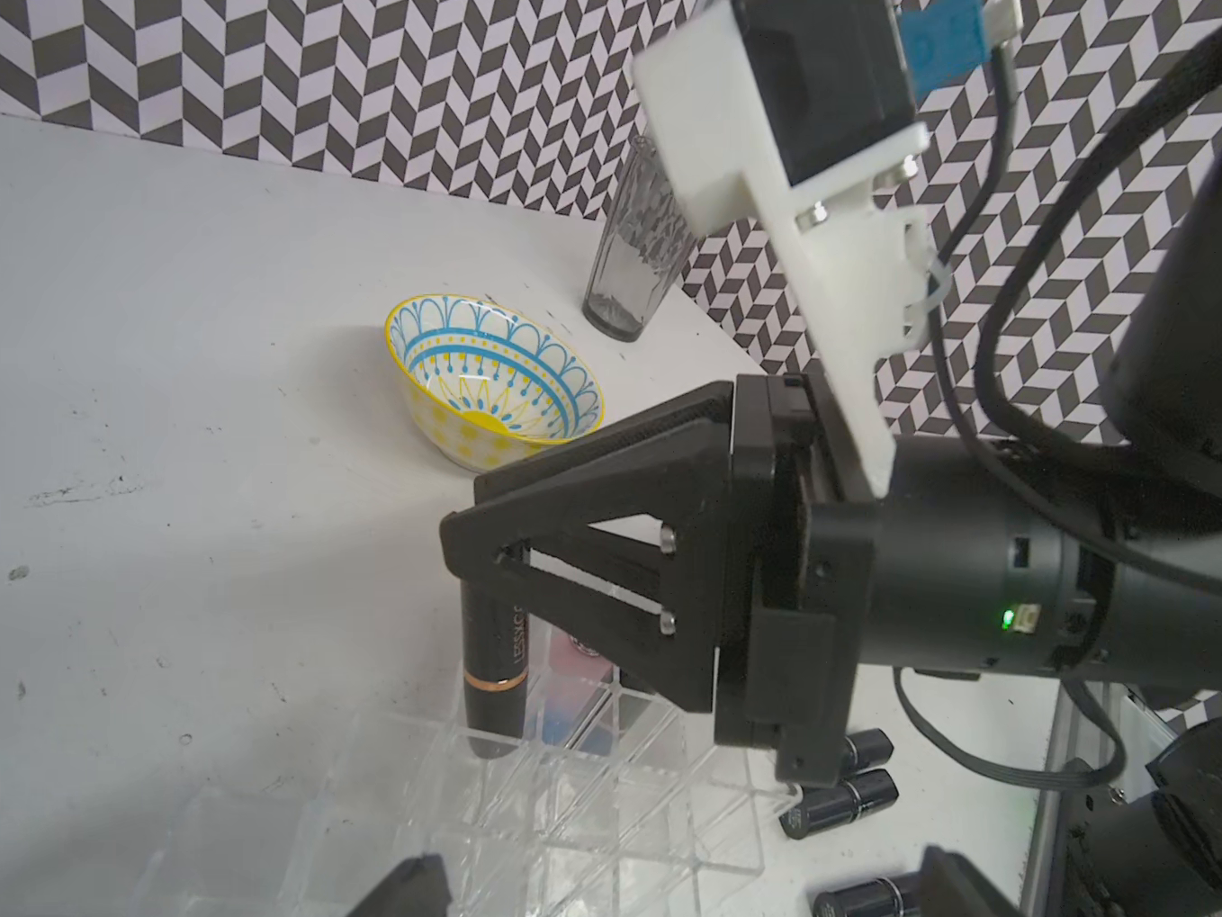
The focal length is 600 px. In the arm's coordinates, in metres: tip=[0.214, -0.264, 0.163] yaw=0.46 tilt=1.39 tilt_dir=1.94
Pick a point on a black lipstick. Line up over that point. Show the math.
Black lipstick: pixel (494, 667)
Where the gripper would land: below the picture
Gap right in the picture ≈ -0.022 m
Gap up in the picture ≈ 0.077 m
Picture right, in the arm's axes = (cos(yaw), sin(yaw)) = (cos(0.46), sin(0.46)) = (0.896, 0.444)
Picture up, in the arm's axes = (-sin(yaw), cos(yaw)) = (-0.444, 0.896)
Move = gap right × picture right + gap up × picture up = -0.022 × (0.896, 0.444) + 0.077 × (-0.444, 0.896) = (-0.054, 0.059) m
Target = tip + move = (0.214, -0.264) + (-0.054, 0.059) = (0.160, -0.205) m
Length of the move = √((-0.054)² + 0.059²) = 0.080 m
Lined up already (within 0.02 m)? 0.080 ≥ 0.02, so no
